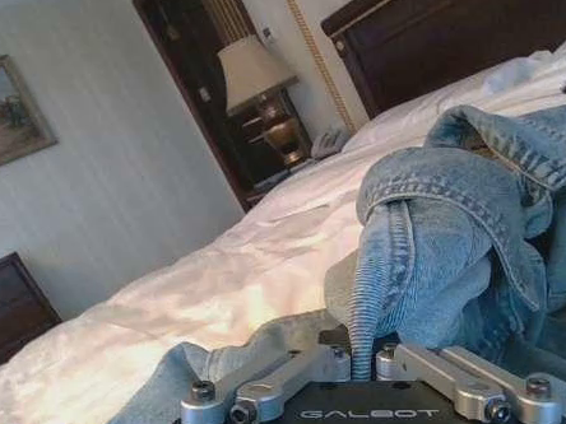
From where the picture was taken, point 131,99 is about 3.69 m away.
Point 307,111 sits 2.89 m from the camera.
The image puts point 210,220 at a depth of 3.89 m.
